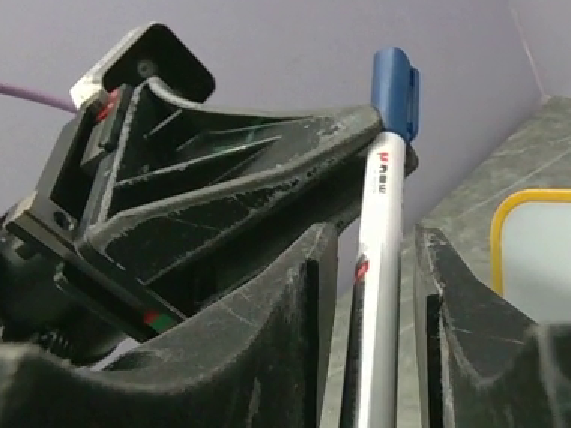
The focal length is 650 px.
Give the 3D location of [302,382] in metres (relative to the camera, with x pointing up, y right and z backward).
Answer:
(-0.029, 0.004, -0.118)

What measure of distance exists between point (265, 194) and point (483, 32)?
74.1 cm

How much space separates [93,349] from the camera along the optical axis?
0.742ft

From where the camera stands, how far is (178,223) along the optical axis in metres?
0.18

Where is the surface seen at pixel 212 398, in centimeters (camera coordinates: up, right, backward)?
(-1.8, -0.7, -6.7)

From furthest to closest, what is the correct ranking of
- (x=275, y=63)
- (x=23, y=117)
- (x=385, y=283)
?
(x=275, y=63)
(x=23, y=117)
(x=385, y=283)

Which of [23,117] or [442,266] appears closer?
[442,266]

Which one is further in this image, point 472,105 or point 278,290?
point 472,105

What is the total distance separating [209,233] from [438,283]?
0.09 meters

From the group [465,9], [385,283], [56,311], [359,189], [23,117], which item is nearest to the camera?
[385,283]

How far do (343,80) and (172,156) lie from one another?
55.5 centimetres

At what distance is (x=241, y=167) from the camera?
7.75 inches

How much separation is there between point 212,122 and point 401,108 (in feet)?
0.23

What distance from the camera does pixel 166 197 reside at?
0.657 feet

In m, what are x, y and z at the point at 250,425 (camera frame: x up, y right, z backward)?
(-0.025, -0.004, -0.081)

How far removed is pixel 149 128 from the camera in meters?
0.23

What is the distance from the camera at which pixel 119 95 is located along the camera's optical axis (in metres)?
0.25

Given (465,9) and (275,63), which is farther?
(465,9)

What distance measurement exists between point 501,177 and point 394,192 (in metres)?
0.67

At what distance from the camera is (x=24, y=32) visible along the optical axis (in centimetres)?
61.6

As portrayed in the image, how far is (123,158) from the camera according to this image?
0.683 ft

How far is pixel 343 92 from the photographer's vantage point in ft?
2.50

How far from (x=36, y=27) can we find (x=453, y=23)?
0.48m
